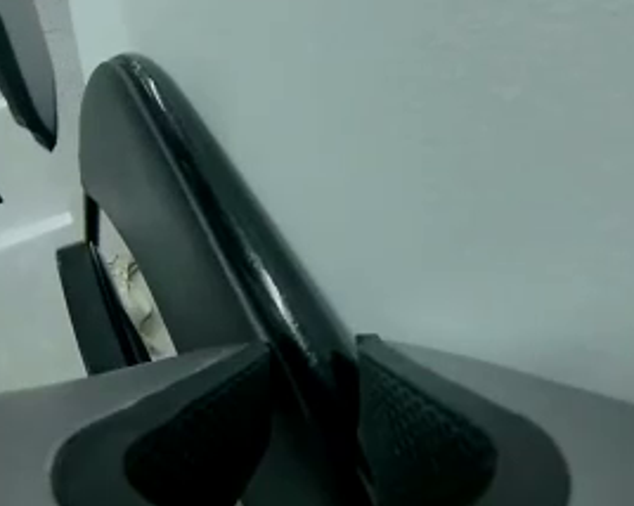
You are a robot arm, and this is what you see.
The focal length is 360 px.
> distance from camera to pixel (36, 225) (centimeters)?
106.6 centimeters, roughly.
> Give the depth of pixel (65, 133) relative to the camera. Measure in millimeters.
I'd say 1289 millimeters.
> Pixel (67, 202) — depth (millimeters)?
That's 1138 millimeters.
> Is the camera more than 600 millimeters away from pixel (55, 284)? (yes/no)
yes
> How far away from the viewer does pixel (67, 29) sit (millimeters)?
Maybe 1668 millimeters.
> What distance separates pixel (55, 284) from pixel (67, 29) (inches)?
They're about 70.0 inches apart.
